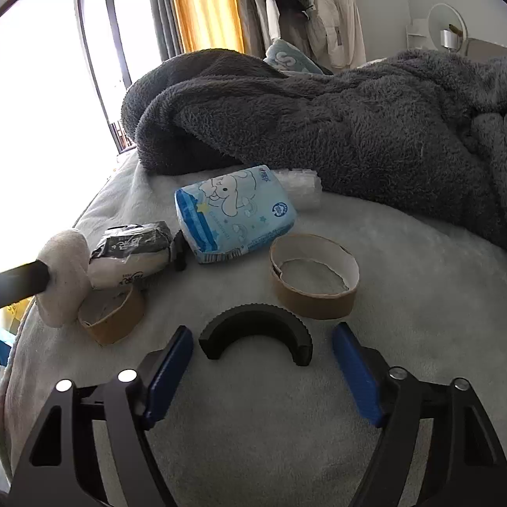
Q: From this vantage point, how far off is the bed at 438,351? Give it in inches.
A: 3.8 inches
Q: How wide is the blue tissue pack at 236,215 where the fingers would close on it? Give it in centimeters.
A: 7.6 centimeters
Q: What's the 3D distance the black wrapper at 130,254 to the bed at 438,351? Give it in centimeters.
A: 17.7 centimeters
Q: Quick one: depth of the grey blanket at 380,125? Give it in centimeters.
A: 17.0 centimeters
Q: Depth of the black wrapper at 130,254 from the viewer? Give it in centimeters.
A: 12.0 centimeters
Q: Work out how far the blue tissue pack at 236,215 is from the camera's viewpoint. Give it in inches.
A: 6.1 inches
